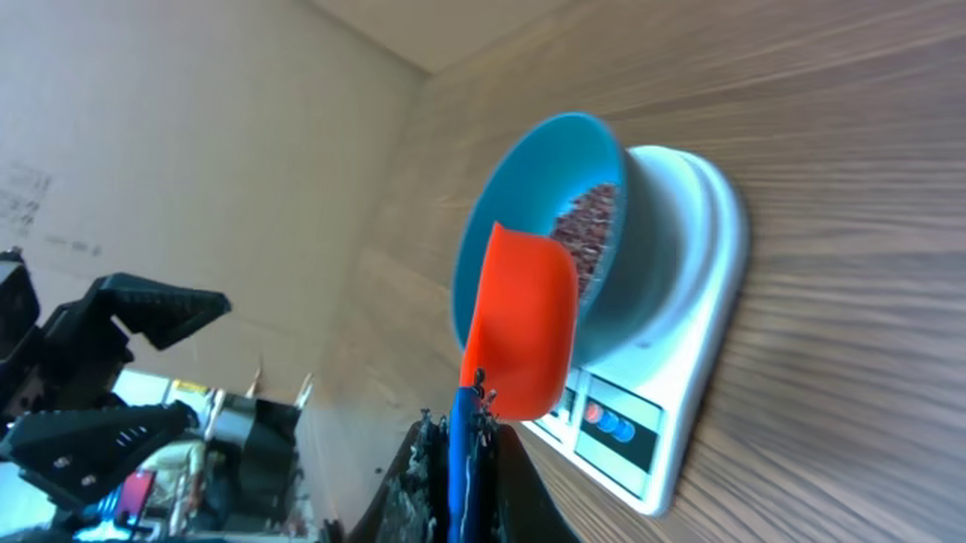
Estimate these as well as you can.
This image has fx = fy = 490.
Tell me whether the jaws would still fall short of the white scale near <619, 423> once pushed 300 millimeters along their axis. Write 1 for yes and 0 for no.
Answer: 0
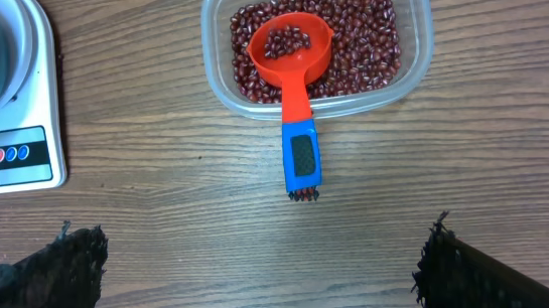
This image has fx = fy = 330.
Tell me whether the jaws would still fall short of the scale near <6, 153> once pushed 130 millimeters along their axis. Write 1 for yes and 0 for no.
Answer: 1
